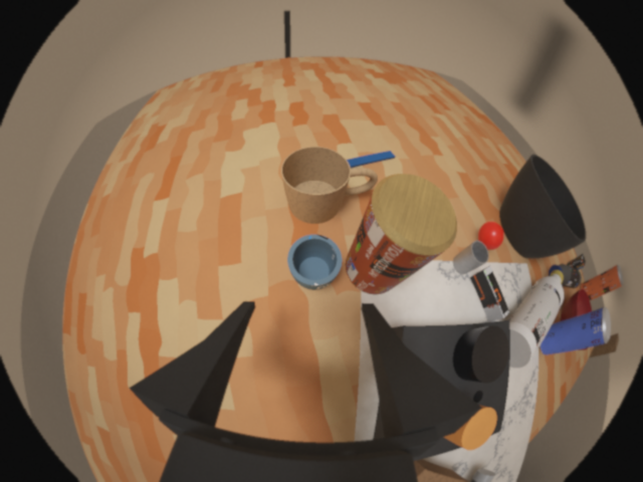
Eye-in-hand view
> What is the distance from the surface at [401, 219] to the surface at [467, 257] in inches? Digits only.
6
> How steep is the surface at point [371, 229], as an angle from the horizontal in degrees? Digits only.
90
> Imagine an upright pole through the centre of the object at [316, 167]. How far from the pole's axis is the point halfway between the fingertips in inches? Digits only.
6
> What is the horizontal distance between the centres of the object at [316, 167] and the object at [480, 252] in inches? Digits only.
9
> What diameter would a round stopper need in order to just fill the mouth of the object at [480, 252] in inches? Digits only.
1
